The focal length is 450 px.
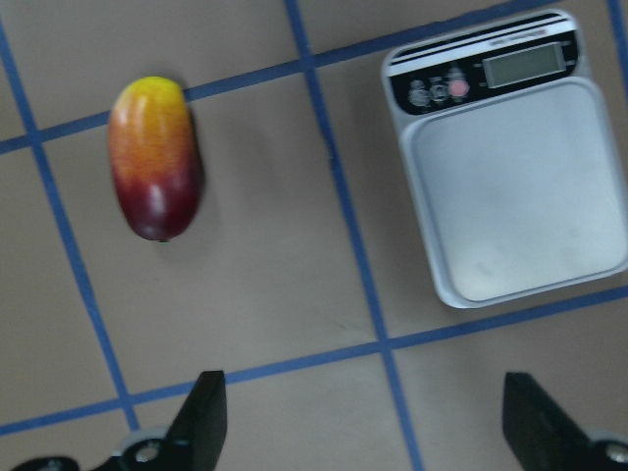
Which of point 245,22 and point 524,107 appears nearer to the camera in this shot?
point 524,107

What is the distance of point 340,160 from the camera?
36.5cm

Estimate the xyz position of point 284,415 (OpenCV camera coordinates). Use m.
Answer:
(-0.028, 0.152, 0.389)

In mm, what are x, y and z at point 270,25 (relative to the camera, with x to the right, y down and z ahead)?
(-36, -165, 354)

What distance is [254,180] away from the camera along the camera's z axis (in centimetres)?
36.7

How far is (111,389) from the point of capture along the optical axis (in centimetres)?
38.8

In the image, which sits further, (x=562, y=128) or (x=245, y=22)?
(x=245, y=22)

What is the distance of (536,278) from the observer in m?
0.342

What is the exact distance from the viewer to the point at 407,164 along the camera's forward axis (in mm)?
340

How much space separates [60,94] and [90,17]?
0.214 ft

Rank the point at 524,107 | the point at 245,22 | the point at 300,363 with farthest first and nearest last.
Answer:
the point at 300,363, the point at 245,22, the point at 524,107

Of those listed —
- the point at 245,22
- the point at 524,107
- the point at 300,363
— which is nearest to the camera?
the point at 524,107

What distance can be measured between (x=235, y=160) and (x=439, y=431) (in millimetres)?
284

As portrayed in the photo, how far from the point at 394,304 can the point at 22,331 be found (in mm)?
315

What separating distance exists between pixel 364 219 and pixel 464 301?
0.101m

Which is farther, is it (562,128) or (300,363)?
(300,363)

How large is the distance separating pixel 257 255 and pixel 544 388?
0.869 feet

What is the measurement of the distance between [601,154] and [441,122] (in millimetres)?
120

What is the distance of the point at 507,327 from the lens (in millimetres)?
377

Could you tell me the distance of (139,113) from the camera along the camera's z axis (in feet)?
1.044

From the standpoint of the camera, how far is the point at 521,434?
13.2cm

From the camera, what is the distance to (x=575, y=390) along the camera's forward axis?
15.04 inches

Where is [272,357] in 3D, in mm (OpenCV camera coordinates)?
(-37, 101, 384)
